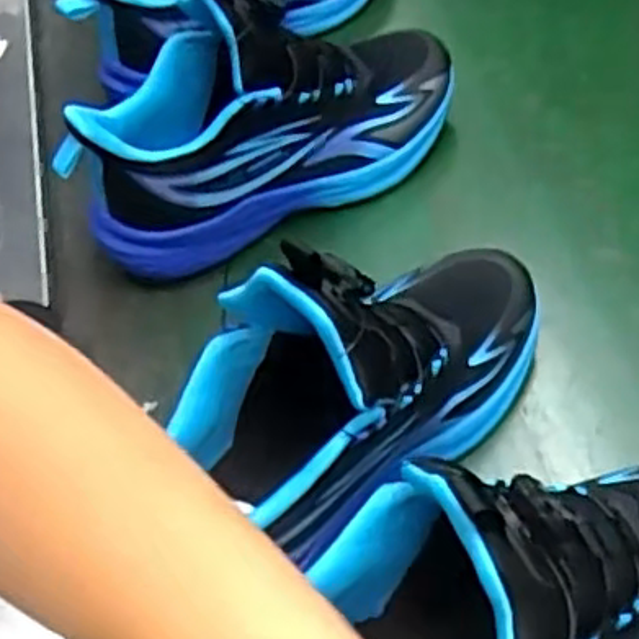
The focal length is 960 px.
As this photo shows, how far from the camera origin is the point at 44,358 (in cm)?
30.5

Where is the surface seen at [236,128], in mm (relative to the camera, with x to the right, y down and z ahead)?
(-47, -110, 544)

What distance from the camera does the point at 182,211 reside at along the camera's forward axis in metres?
0.570

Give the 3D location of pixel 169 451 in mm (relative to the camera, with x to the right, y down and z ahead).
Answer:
(-45, 40, 302)

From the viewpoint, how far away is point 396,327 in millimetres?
449

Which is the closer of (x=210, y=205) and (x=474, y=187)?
(x=210, y=205)

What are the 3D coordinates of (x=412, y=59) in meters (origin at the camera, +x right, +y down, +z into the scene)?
(0.063, -0.176, 0.630)

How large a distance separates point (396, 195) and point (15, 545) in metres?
0.392

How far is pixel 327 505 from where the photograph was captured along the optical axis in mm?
420

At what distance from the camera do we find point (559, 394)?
0.529 meters

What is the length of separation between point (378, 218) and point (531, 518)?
1.035ft

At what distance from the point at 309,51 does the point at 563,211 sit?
7.72 inches

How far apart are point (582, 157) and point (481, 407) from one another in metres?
0.242

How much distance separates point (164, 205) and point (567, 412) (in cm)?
25.9

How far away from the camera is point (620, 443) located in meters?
0.504

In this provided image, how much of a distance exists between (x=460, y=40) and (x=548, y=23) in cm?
10.0

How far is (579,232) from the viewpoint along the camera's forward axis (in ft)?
1.980

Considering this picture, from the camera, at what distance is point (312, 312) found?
381mm

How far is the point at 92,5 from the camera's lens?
626mm
